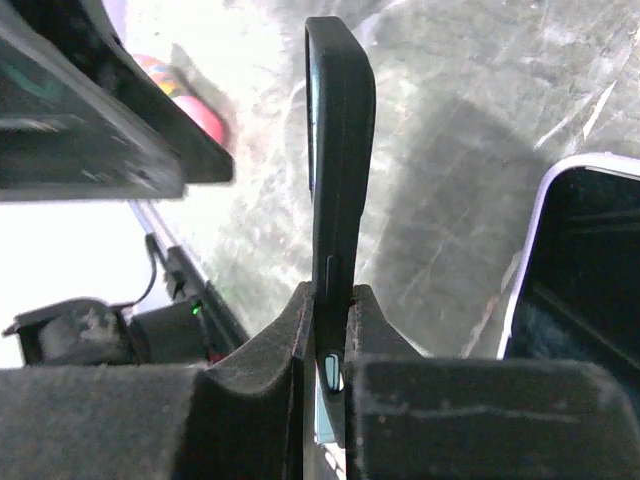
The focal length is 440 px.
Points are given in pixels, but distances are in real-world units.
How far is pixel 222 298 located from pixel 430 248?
0.267 m

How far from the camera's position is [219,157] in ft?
0.652

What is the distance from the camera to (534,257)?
0.460 ft

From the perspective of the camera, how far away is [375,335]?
9.4 centimetres

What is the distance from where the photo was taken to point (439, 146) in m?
0.178

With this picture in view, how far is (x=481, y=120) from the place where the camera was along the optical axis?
0.160 meters

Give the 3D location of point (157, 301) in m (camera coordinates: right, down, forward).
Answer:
(-0.173, 0.066, 0.480)

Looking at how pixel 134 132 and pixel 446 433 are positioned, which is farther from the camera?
pixel 134 132

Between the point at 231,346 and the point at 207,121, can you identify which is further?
the point at 231,346

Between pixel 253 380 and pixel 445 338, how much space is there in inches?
5.79

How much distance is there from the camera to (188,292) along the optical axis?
1.486 ft

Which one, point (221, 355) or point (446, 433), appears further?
point (221, 355)

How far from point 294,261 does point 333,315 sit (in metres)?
0.172

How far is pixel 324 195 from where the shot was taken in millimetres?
105

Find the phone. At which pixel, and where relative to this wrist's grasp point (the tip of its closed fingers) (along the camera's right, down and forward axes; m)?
[340,150], offset (-0.002, -0.038, -0.050)

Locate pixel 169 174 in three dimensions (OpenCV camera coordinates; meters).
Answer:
(-0.049, -0.021, 0.146)

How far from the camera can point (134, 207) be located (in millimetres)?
606
